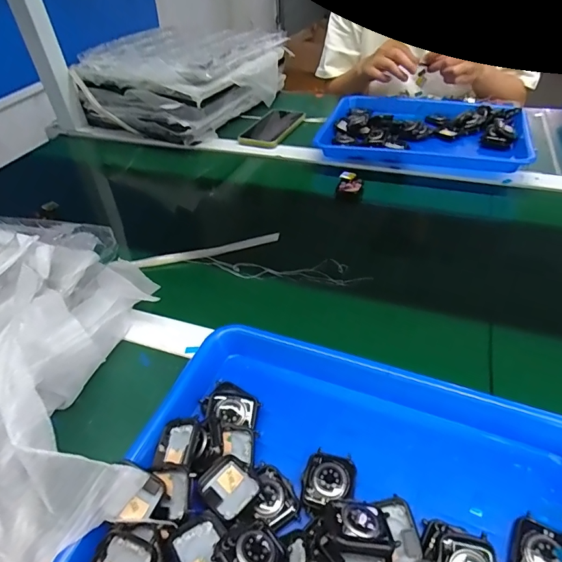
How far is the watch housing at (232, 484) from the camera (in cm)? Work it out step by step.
Endpoints: (208, 507), (248, 468)
Real span ≈ 4.1 cm
Span in pixels = √((248 - 208)² + (507 - 468)²) = 56 px
Focal length ≈ 420 px
Depth = focal length × real span / span in pixels = 420 × 4.1 / 56 = 30.7 cm
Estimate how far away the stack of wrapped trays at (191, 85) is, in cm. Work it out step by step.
Endpoints: (70, 77), (283, 84)
Real span ≈ 44.9 cm
Span in pixels = √((283 - 70)² + (84 - 77)²) = 213 px
Depth = focal length × real span / span in pixels = 420 × 44.9 / 213 = 88.5 cm
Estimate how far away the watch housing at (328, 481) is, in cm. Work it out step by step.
Endpoints: (318, 449), (318, 511)
Real span ≈ 4.6 cm
Span in pixels = 511 - 449 = 62 px
Depth = focal length × real span / span in pixels = 420 × 4.6 / 62 = 31.2 cm
